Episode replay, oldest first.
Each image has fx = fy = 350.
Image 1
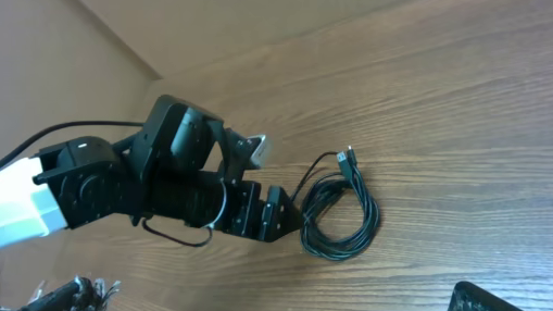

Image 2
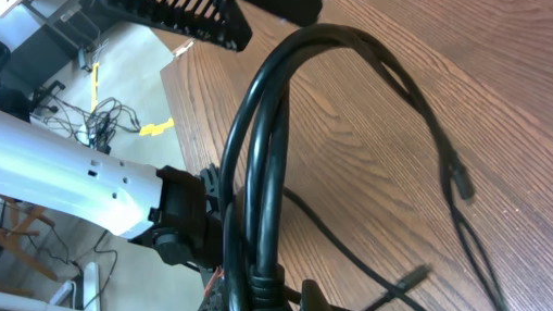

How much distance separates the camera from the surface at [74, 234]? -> 93.8 inches.
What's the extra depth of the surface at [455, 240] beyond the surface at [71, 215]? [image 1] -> 4.4 inches.
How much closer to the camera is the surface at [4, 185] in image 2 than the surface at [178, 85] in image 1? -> 31.1 inches.
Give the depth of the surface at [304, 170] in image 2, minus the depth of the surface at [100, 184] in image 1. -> 7.4 inches.
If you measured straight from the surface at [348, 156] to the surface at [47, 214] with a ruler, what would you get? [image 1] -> 15.0 inches.
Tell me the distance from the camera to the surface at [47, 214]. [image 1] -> 11.8 inches.
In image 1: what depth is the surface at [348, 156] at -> 20.7 inches.
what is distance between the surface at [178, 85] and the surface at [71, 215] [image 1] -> 32.3 inches.
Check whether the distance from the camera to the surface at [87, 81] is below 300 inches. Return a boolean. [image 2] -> True
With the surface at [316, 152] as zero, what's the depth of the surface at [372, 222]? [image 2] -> -3.7 inches.
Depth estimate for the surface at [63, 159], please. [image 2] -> 11.9 inches.
